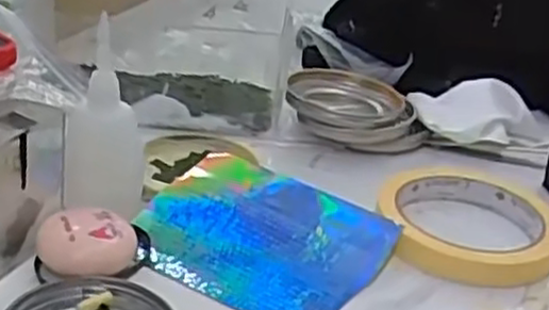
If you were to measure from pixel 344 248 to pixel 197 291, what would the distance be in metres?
0.08

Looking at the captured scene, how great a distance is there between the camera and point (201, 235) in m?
0.42

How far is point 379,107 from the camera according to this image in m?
0.56

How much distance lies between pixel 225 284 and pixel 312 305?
0.04 metres

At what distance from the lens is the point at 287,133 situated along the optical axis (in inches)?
21.34

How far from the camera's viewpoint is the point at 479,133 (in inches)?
21.68

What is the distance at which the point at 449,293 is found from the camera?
41.4 centimetres

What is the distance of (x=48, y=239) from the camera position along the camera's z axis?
37.7 cm

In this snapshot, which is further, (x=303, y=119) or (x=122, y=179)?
(x=303, y=119)

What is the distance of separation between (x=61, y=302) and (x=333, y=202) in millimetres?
165

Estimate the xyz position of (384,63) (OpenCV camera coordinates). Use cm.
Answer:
(7.4, -6.2, 56.1)

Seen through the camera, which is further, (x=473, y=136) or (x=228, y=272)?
(x=473, y=136)

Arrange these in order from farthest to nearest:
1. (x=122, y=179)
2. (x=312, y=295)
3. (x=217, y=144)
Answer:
(x=217, y=144)
(x=122, y=179)
(x=312, y=295)

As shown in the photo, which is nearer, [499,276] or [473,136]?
[499,276]

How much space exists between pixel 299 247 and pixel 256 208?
3.5 centimetres

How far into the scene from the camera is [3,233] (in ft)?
1.22

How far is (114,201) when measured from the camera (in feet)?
1.45

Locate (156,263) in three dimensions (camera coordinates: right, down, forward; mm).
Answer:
(-60, 55, 396)

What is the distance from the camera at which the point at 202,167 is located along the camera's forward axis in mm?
464

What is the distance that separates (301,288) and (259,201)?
66 mm

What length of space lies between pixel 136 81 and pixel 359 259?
0.843 feet

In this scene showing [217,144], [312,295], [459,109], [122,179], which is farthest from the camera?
[459,109]

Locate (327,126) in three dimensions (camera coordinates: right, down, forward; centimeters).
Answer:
(3.3, -1.8, 52.3)
